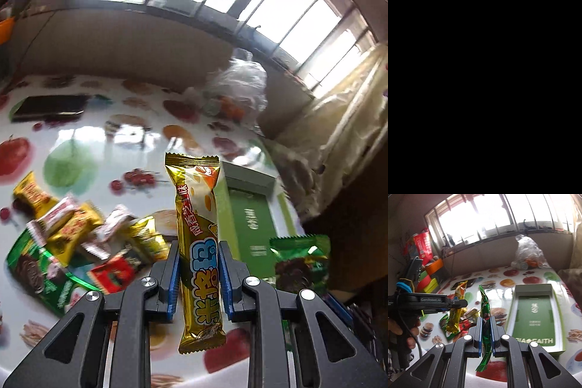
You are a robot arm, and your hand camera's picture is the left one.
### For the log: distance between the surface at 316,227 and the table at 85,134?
97.2 centimetres

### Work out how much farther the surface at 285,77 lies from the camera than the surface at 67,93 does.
21.8 centimetres

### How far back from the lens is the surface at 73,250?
16.6 centimetres

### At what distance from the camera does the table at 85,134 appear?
25.9 centimetres

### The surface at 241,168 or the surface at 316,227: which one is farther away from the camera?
the surface at 316,227

